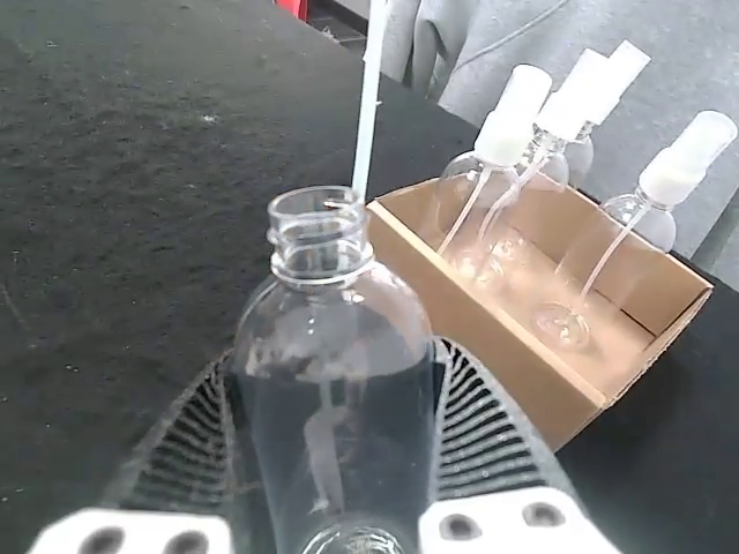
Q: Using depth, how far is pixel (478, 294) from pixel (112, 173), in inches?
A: It's about 9.3 in.
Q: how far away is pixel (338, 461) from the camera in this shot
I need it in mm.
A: That's 109 mm.
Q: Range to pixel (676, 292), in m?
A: About 0.316 m.
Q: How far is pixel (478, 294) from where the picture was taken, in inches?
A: Looks like 10.0 in.
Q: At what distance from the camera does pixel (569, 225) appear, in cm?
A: It's 35.4 cm away.
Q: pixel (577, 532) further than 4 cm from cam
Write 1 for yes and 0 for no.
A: 1
